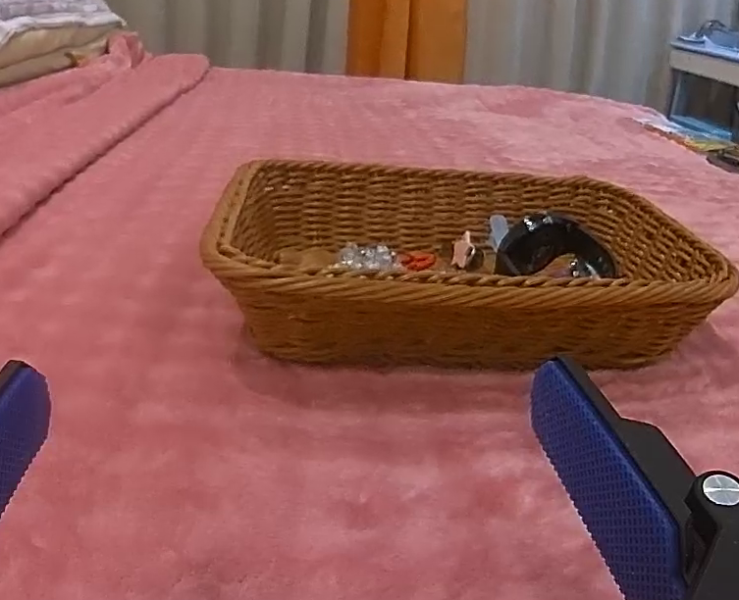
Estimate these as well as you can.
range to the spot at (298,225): 0.42 metres
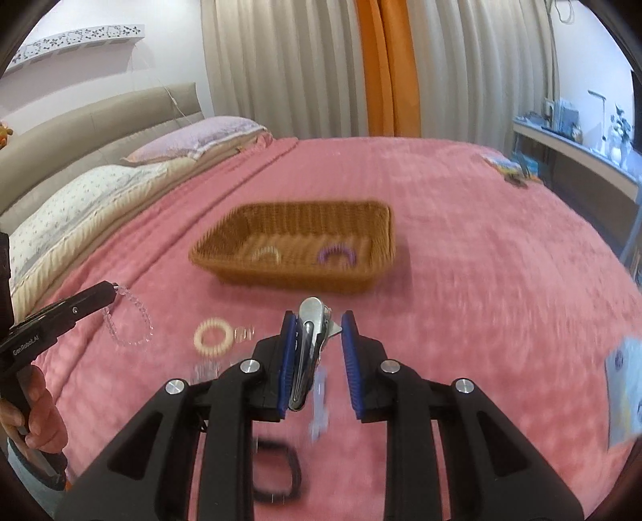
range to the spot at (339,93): 1.60 metres
